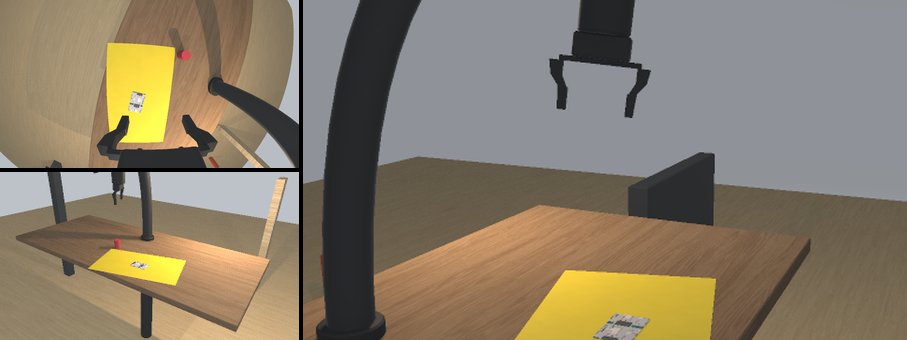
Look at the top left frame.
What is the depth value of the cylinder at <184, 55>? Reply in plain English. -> 40.2cm or so.
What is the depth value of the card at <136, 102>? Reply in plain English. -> 47.3cm or so.
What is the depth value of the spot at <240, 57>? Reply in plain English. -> 49.3cm or so.
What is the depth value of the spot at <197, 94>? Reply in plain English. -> 50.4cm or so.
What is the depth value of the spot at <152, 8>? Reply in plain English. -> 39.1cm or so.
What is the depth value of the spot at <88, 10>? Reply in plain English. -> 102.9cm or so.
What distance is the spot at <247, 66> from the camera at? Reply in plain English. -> The spot at <247, 66> sits about 147.5cm away.
